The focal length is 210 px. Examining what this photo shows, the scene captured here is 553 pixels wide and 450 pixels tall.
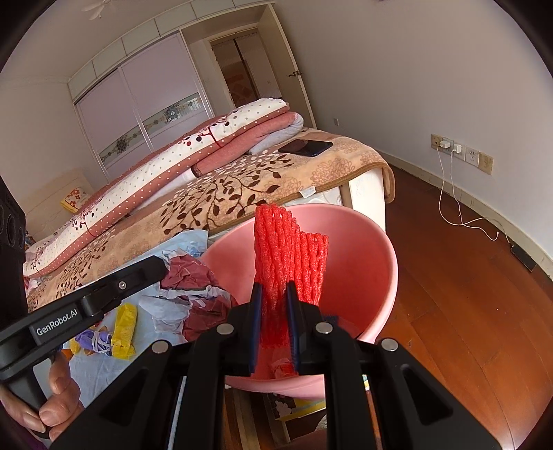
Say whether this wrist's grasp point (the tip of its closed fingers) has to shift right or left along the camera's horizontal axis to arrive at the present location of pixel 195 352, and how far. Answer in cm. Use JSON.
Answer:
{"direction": "left", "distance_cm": 2.9}

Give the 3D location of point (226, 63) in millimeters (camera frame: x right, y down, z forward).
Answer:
(-769, -2731, 2506)

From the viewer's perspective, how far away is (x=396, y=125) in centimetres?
112.3

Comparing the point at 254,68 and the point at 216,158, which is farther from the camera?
the point at 254,68

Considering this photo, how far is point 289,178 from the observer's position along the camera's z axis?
1.421 feet

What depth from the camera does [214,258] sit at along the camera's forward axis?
10.56 inches

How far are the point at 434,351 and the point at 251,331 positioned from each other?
0.656 meters

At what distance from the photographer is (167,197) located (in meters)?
0.588

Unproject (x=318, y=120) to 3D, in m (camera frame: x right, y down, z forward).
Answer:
(0.530, -1.390, 2.296)

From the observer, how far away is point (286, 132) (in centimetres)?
63.0

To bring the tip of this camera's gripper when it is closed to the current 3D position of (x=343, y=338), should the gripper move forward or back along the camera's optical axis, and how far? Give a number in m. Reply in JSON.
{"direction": "back", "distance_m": 0.059}

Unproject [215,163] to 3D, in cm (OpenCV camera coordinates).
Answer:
(-18.4, -22.3, 62.6)

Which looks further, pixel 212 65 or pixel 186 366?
pixel 212 65

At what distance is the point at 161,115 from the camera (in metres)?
2.034

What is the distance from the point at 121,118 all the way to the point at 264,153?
8.639 feet

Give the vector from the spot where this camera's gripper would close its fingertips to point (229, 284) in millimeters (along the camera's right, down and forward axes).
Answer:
(-63, 31, 153)

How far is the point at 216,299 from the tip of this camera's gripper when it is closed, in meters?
0.046

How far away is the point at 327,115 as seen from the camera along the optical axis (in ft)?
6.615

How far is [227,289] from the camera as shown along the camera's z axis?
0.915 ft

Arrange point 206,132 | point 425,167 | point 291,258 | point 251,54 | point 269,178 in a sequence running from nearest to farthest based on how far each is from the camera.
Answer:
point 291,258 → point 269,178 → point 206,132 → point 425,167 → point 251,54

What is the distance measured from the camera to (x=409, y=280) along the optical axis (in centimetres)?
64.5

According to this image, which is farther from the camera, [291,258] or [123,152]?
[123,152]

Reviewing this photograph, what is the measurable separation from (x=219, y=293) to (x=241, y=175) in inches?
15.95

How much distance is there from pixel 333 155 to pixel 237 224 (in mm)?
259

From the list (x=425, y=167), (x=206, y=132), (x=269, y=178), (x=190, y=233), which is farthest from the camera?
(x=425, y=167)

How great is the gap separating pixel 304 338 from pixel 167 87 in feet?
9.367

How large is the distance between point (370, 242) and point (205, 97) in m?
2.630
